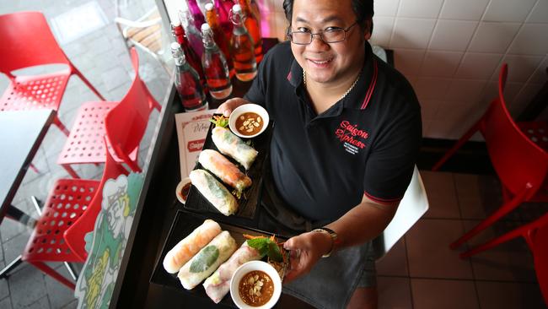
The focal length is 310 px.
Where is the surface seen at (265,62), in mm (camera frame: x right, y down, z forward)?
(-31, -359, 1213)

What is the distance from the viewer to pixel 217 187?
39.4 inches

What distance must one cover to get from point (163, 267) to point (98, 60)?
2.68 meters

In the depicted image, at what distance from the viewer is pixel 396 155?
0.95 m

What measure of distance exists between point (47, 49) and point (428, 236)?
2824 millimetres

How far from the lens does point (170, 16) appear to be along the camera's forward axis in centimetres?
153

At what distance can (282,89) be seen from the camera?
3.83ft

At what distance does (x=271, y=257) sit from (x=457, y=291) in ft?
5.05

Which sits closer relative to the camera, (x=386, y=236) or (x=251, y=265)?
(x=251, y=265)

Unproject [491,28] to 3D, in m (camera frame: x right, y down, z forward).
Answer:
(0.99, -0.57, 1.41)

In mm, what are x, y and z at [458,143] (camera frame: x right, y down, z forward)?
(1139, -70, 1911)

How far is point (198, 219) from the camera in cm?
103

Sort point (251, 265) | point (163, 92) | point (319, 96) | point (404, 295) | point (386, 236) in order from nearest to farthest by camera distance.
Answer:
point (251, 265) → point (319, 96) → point (386, 236) → point (404, 295) → point (163, 92)

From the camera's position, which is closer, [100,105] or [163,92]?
[100,105]

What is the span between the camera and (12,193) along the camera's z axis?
4.88 ft

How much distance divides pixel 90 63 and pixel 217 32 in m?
2.12

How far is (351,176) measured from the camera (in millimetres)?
1102

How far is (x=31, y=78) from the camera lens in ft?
7.38

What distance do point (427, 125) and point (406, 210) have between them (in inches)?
46.0

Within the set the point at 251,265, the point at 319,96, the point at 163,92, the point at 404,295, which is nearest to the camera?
the point at 251,265

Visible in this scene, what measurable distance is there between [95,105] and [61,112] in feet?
2.83

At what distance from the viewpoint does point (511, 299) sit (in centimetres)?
176

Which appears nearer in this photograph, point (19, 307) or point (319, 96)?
point (319, 96)
